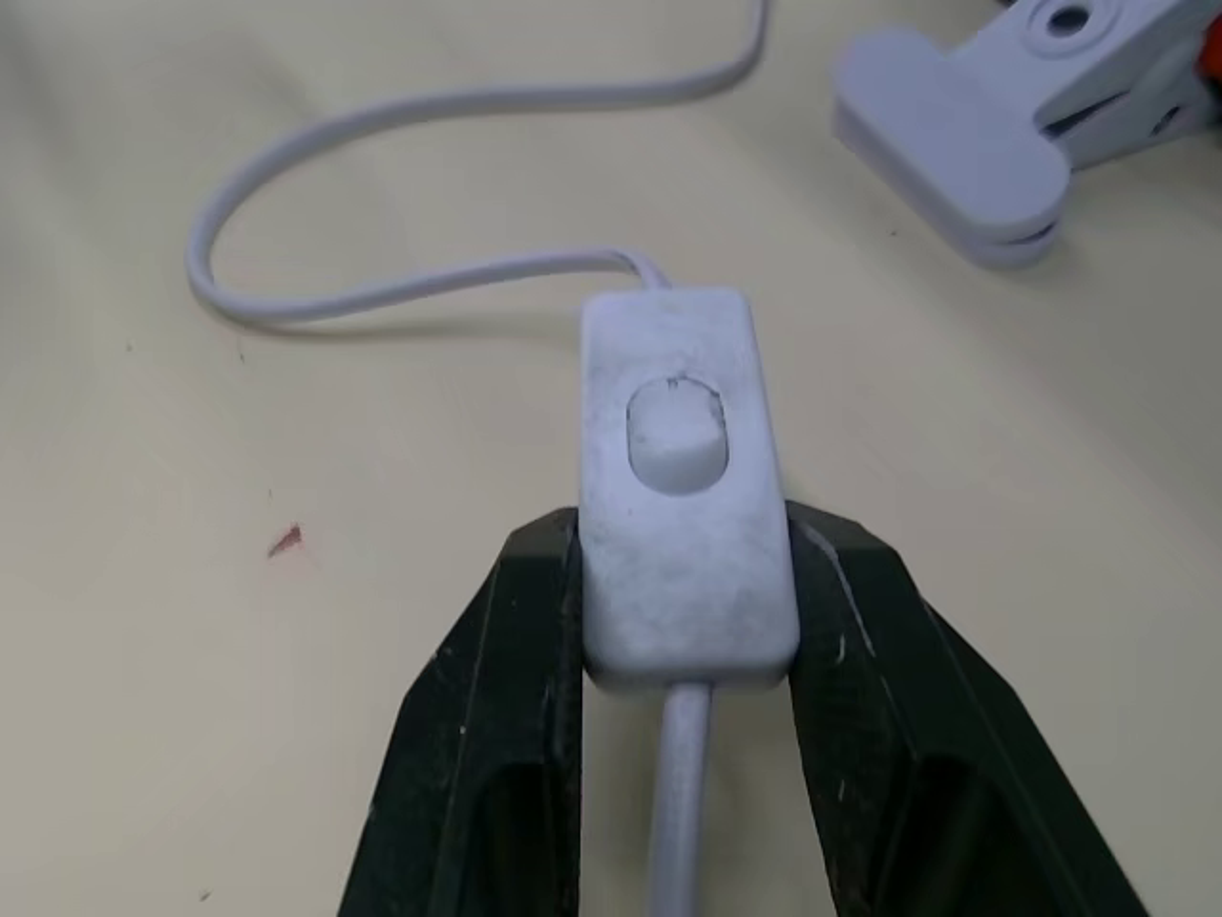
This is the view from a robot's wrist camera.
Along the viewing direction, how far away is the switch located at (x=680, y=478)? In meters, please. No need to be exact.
0.09 m.
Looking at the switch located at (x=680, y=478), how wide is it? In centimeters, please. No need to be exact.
1 cm.
